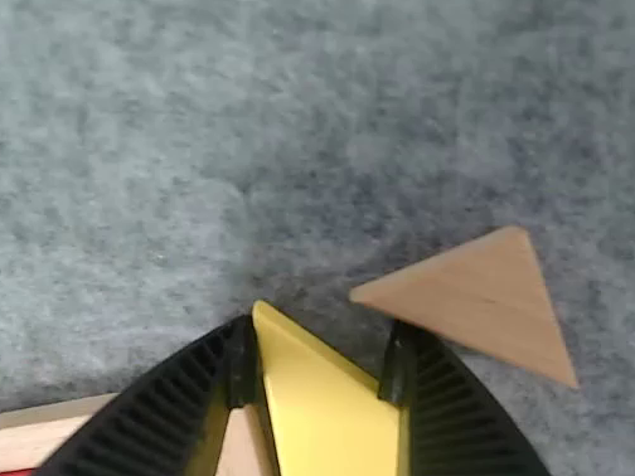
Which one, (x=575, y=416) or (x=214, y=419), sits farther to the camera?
(x=575, y=416)

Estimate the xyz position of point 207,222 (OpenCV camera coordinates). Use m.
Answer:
(-0.023, -0.003, 0.116)

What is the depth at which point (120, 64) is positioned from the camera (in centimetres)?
11.0

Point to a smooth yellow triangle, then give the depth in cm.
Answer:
[329, 446], 12.0 cm

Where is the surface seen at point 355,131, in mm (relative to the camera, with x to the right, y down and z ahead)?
(7, -21, 112)

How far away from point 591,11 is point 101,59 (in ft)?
0.30

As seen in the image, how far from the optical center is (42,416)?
0.395ft

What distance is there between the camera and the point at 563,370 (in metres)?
0.11

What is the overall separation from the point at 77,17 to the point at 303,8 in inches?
1.70

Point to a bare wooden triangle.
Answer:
(474,301)

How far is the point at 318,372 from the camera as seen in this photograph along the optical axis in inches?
4.58

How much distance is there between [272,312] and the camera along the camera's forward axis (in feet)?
0.39

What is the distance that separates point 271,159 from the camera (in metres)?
0.11

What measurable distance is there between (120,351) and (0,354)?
0.089 ft

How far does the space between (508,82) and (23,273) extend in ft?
0.35

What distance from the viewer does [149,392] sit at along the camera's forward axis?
0.10 metres

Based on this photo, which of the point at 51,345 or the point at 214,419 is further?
the point at 51,345

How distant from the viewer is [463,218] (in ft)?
0.38
